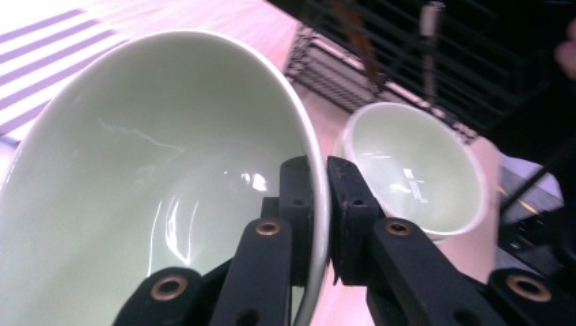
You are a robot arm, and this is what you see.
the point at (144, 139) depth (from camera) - 6.5 inches
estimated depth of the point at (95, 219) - 6.0 inches
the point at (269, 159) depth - 6.5 inches
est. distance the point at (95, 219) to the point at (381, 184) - 9.0 inches
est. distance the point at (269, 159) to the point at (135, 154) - 3.0 inches
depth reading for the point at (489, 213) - 13.7 inches
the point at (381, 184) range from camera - 11.1 inches
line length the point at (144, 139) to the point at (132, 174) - 0.8 inches
